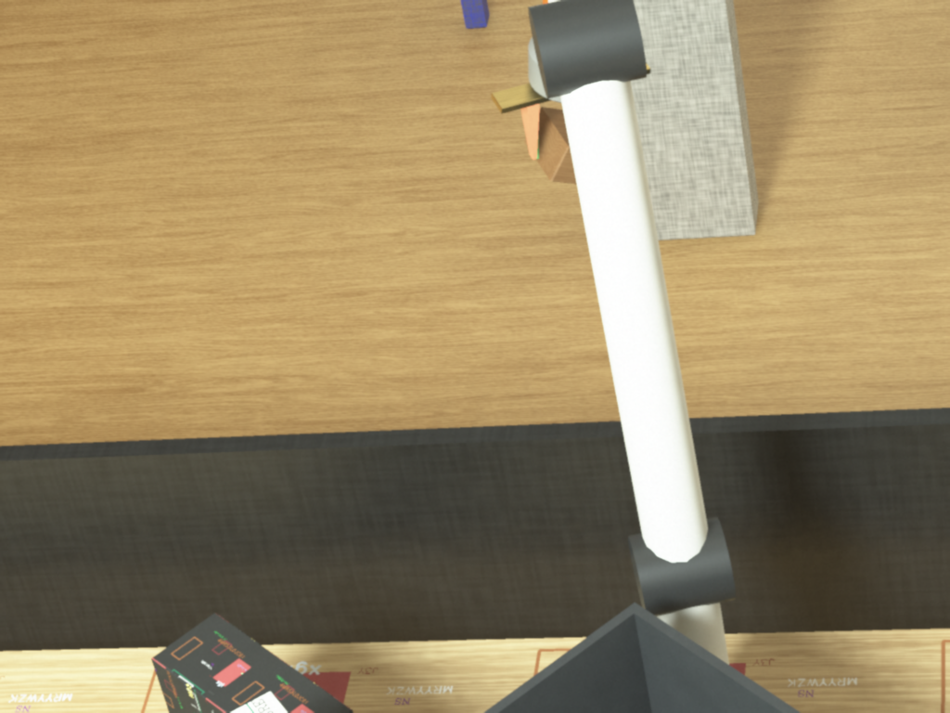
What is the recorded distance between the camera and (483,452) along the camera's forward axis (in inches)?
89.09

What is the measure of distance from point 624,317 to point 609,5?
0.744 feet

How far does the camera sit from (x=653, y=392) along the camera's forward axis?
1939 millimetres

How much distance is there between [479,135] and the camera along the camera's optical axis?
4011 millimetres

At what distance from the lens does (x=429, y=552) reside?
234.2 cm

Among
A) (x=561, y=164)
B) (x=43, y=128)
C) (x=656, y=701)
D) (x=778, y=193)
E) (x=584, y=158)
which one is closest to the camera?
(x=584, y=158)

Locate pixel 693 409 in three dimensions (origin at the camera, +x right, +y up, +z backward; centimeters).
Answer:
(27.2, -6.6, -344.1)

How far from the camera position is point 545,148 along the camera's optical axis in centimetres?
228.1

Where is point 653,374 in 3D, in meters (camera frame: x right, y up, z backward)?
(0.125, -0.013, -1.932)

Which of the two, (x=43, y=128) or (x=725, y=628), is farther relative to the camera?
(x=43, y=128)

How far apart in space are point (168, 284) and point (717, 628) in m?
1.912

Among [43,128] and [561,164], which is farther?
[43,128]

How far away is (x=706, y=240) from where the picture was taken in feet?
12.188

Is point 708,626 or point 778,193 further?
point 778,193

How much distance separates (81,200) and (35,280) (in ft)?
0.632

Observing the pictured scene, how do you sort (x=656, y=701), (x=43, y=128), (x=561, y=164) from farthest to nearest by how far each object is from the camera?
(x=43, y=128)
(x=561, y=164)
(x=656, y=701)

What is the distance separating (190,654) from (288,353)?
5.427ft

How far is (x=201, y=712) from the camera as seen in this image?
2.017 meters

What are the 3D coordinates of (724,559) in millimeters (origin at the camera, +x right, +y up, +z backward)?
(181, -147, -2006)

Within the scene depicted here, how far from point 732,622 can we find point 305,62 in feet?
6.820

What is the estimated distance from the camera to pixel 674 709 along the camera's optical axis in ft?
6.509

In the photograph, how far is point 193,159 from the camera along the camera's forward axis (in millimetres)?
4088

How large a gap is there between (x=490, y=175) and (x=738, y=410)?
2.190 ft
